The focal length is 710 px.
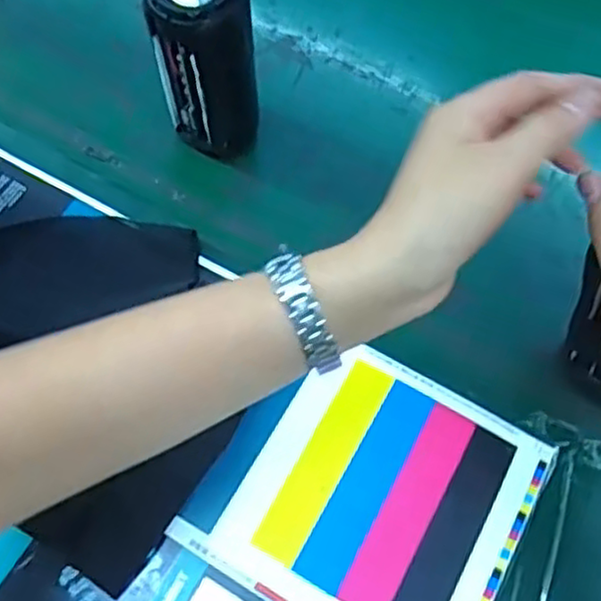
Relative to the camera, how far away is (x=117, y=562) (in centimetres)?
38.4

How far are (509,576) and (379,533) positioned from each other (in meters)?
0.072

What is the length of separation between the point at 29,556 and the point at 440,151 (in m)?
0.303

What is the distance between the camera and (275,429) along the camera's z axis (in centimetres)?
42.5

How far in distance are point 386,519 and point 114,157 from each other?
0.317m

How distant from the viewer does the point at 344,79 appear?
1.851 feet

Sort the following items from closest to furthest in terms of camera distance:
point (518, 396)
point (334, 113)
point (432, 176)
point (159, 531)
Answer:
point (432, 176) < point (159, 531) < point (518, 396) < point (334, 113)

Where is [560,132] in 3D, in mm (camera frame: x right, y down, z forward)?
(116, -75, 319)

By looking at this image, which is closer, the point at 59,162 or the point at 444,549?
the point at 444,549

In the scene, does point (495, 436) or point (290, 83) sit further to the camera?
point (290, 83)

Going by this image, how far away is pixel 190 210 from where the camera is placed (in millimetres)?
496

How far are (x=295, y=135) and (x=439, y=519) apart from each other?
293mm

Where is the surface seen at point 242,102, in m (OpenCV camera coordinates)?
(-0.040, -0.137, 0.488)

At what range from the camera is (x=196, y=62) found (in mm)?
428

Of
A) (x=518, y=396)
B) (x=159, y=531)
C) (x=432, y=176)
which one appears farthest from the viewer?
(x=518, y=396)

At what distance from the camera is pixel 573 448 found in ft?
1.410

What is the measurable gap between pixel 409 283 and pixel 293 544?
0.175 metres

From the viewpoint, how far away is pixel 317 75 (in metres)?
0.565

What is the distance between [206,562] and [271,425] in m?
0.084

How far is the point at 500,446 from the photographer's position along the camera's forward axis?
423mm

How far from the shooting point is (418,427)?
428 mm

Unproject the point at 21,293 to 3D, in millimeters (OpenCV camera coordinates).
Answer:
(-173, -4, 438)

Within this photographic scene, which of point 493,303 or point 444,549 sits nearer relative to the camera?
point 444,549
